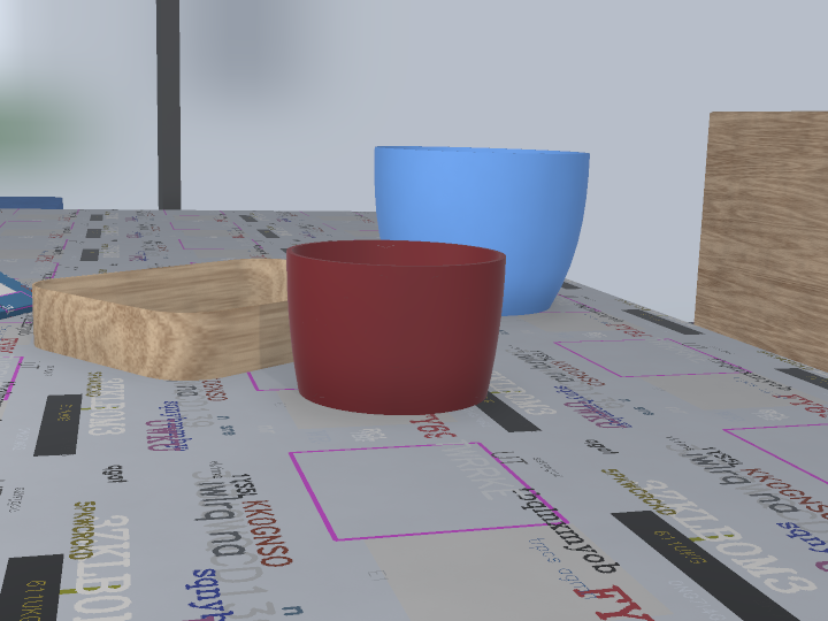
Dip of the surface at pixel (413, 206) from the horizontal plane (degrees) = 84
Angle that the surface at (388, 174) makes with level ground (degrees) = 88
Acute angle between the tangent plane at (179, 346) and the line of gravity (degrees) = 0
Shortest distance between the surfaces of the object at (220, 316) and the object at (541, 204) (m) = 0.070
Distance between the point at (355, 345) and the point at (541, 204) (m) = 0.402
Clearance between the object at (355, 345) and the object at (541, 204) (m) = 0.214
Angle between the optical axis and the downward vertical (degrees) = 80
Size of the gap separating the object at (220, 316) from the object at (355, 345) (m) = 0.038
